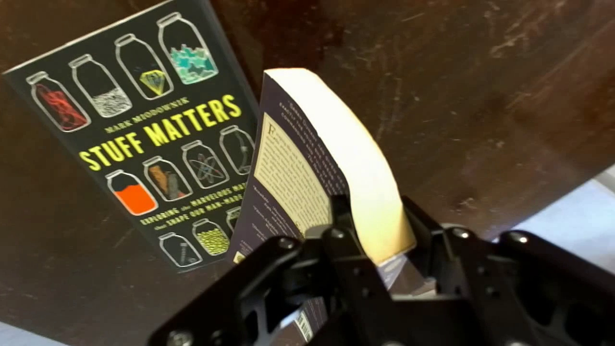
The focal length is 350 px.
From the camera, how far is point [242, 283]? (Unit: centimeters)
9.9 cm
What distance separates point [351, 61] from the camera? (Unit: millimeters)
285 mm
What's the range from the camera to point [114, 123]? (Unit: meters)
0.267 m
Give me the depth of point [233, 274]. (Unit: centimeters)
10.4 cm
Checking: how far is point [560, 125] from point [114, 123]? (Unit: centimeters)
40.3 cm
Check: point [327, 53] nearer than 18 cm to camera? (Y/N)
N
